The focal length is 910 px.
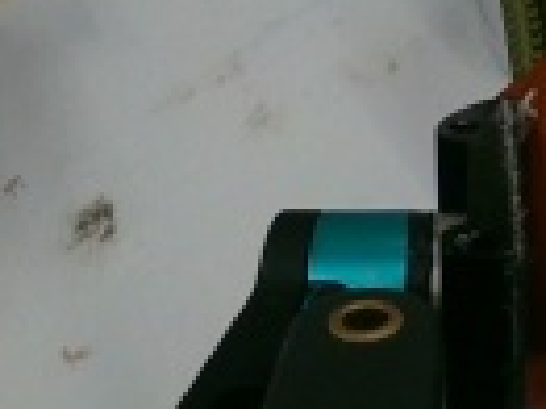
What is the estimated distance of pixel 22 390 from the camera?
333mm

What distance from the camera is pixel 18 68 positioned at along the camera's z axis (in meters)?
0.448

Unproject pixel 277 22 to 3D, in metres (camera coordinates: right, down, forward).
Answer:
(0.003, -0.077, 0.390)

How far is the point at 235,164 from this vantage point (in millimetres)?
352

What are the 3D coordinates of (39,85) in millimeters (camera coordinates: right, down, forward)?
(-100, -54, 434)

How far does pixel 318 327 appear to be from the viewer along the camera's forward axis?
0.071 m

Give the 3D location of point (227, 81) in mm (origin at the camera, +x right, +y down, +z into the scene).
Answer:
(-17, -51, 381)

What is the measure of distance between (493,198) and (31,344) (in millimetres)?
283

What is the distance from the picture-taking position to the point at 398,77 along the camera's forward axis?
341mm

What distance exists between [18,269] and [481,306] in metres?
0.312

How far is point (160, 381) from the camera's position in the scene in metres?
0.309

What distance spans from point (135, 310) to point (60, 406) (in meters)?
0.038

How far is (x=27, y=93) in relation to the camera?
1.422 feet

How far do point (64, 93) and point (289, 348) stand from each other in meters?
0.369

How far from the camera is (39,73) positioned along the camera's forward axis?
440 mm

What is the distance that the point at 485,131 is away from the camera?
9.4 cm
